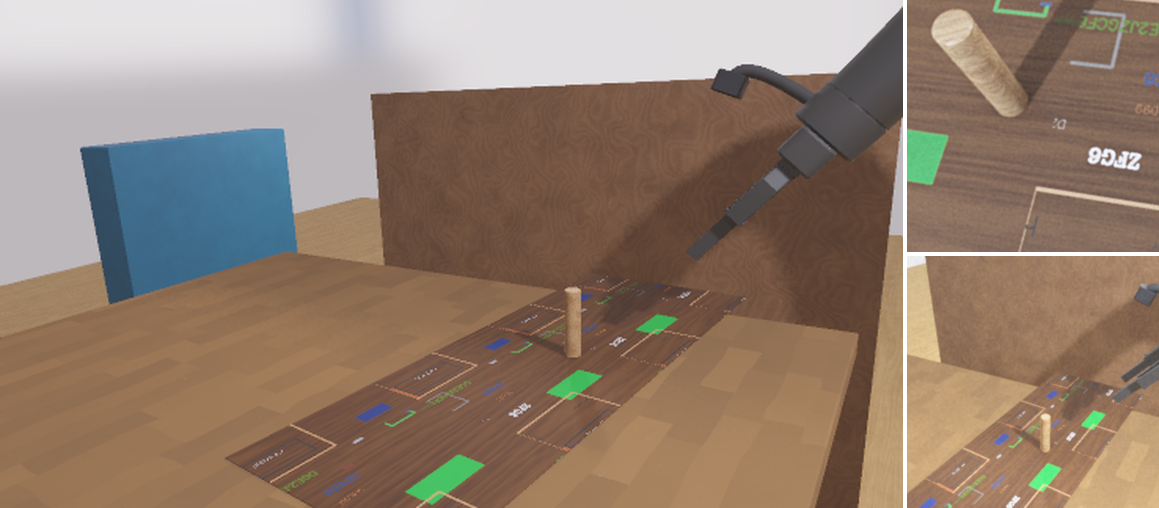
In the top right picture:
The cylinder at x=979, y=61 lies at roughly 10.5 inches from the camera.
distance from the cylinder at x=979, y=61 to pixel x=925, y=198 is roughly 3.5 inches
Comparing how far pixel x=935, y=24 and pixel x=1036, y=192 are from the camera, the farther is pixel x=1036, y=192.
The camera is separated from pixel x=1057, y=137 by 12.1 inches.
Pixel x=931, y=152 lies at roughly 12.8 inches from the camera.
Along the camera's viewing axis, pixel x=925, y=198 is 12.4 inches out.
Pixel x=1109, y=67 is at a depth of 12.4 inches.
